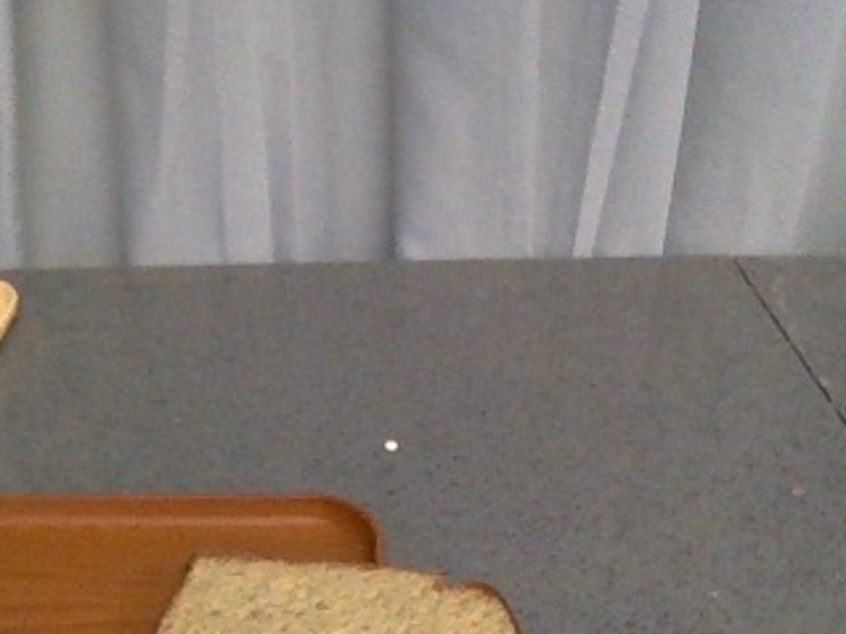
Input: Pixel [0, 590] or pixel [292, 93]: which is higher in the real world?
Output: pixel [292, 93]
